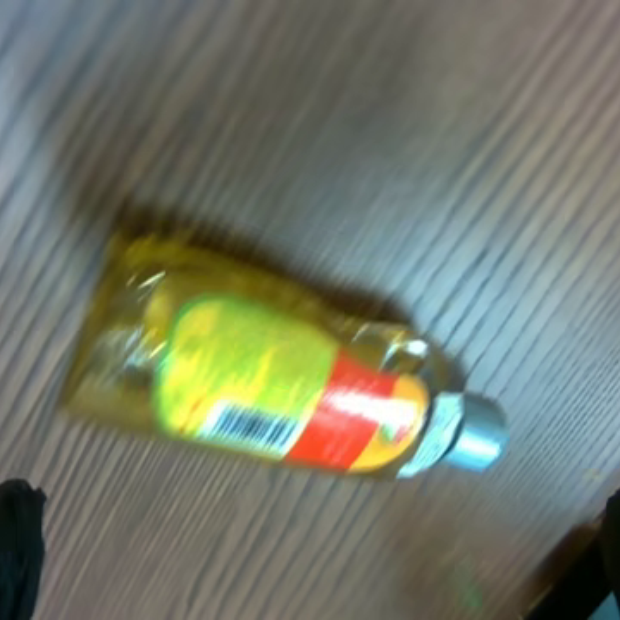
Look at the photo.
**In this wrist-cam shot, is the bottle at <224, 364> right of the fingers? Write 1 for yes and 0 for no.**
0

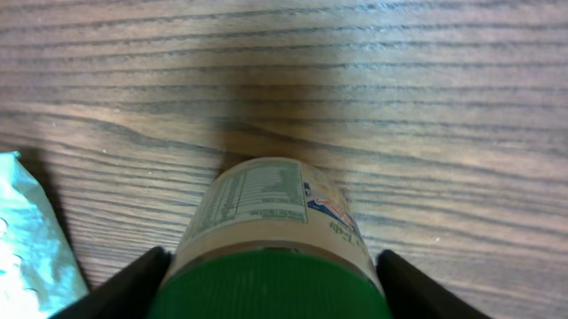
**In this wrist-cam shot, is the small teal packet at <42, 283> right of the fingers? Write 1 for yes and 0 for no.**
0

